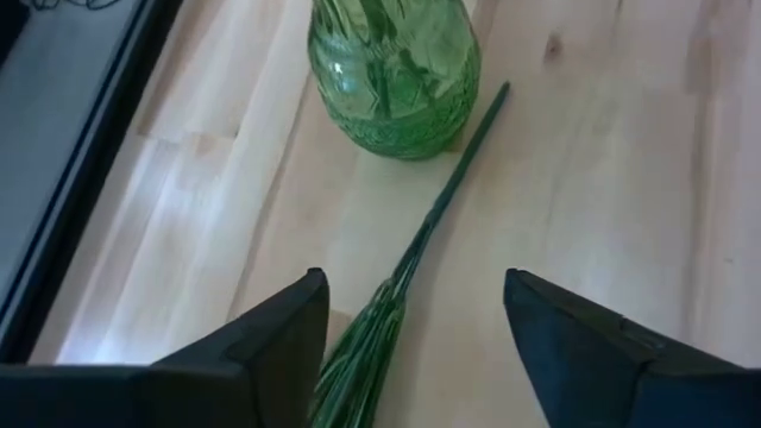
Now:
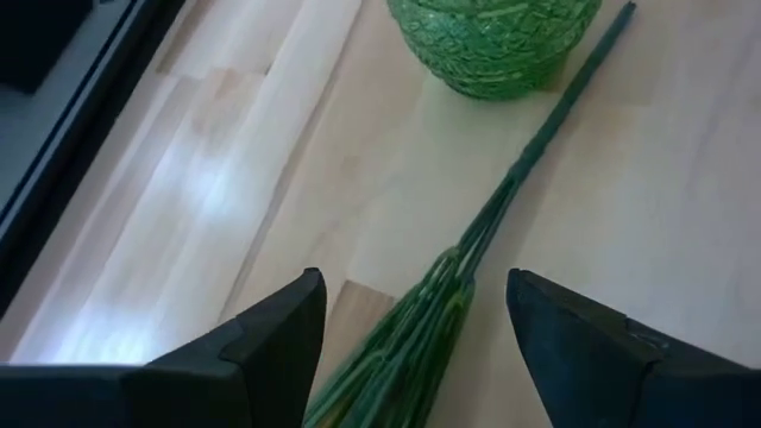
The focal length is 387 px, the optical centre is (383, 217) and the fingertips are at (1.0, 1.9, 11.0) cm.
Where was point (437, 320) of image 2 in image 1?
[381, 331]
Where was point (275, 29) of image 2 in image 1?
[238, 97]
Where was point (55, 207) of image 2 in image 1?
[67, 251]
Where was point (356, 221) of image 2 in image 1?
[318, 260]
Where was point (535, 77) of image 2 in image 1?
[441, 145]
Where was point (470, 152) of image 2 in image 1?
[397, 203]
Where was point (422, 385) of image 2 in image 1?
[374, 376]
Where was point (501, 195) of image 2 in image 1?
[421, 236]
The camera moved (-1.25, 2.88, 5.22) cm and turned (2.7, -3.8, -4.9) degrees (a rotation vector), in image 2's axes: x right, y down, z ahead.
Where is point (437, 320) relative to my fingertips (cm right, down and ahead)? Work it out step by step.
Match in image 1: (381, 331)
Lens distortion: small
Corrected for the turn = (381, 331) rotated by (-2.7, 3.8, 4.9) degrees = (396, 352)
Disparity in x = 396 - 437 = -41 px
Pixels from centre = 396 - 383 = 13 px
Depth = (focal length * move right - pixels from centre * move ahead) / disparity = (387 * (-1.25) - 13 * 5.22) / (-41) = (-483.75 - 67.86) / (-41) = -551.61 / (-41) = 13.5 cm
Right of the camera = (x - centre x) * depth / focal length = (437 - 383) * 13.5 / 387 = 1.9 cm
Down from the camera = (y - centre y) * depth / focal length = (320 - 217) * 13.5 / 387 = 3.6 cm
From the fingertips = (right, down, depth) - fingertips = (1.9, 3.6, 13.5) - (1.0, 1.9, 11.0) = (0.9, 1.7, 2.5) cm
Between the fingers? no
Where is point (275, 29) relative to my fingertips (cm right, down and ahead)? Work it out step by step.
Match in image 1: (238, 97)
Lens distortion: small
Corrected for the turn = (238, 97) rotated by (-2.7, 3.8, 4.9) degrees = (278, 109)
Disparity in y = 109 - 29 = 80 px
Pixels from centre = 109 - 217 = -108 px
Depth = (focal length * move down - pixels from centre * move ahead) / disparity = (387 * 2.88 - (-108) * 5.22) / 80 = (1114.56 - (-563.76)) / 80 = 1678.32 / 80 = 21.0 cm
Right of the camera ~ -5.9 cm
Down from the camera ~ -10.3 cm
From the fingertips = (right, down, depth) - fingertips = (-5.9, -10.3, 21.0) - (1.0, 1.9, 11.0) = (-6.9, -12.2, 10.0) cm
Between the fingers? no
